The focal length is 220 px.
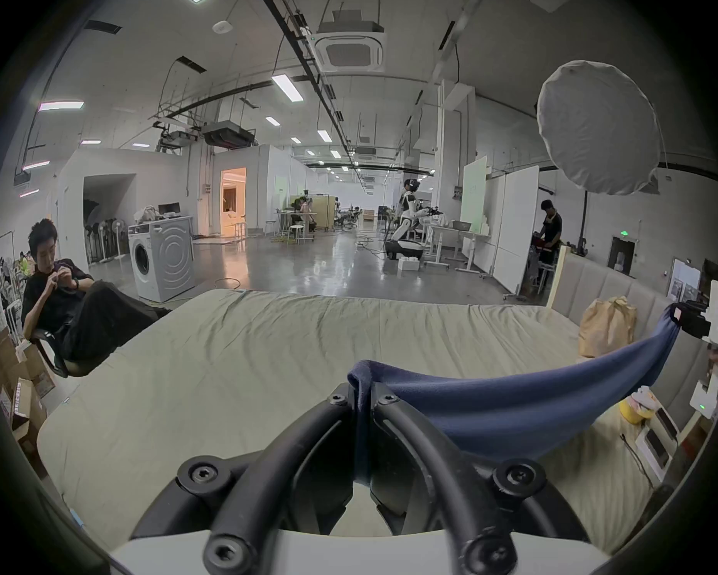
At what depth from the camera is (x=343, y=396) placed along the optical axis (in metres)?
0.089

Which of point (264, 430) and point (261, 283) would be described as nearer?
point (264, 430)

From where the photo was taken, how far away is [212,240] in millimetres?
5403

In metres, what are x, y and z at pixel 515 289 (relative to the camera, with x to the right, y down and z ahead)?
(2.116, 0.019, 2.486)

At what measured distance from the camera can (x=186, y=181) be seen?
5014 mm

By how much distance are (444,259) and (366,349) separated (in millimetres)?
4225

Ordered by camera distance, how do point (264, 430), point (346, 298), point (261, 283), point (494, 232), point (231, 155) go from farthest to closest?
point (231, 155), point (494, 232), point (261, 283), point (346, 298), point (264, 430)

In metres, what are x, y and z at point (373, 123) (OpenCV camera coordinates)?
(0.461, -5.509, 6.046)

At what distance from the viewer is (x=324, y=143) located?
21.225ft

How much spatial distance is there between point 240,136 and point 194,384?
7.262 metres

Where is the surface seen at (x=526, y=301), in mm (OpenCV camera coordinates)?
(2248, 190, 2395)

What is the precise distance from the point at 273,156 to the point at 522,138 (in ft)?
26.674

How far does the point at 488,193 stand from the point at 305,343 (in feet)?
13.822

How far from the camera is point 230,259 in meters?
3.710

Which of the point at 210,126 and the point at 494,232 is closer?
the point at 494,232

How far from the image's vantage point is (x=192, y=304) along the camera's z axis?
81.9 cm

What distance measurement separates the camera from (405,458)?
6.0 centimetres

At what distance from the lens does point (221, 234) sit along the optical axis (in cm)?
599.4

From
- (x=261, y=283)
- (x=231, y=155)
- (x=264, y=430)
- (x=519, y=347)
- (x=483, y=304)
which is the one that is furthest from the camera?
(x=231, y=155)

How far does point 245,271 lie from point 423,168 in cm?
624.8

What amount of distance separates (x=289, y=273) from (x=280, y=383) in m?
2.774

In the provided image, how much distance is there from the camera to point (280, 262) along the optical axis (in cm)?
359.9

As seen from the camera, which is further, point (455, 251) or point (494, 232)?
point (455, 251)
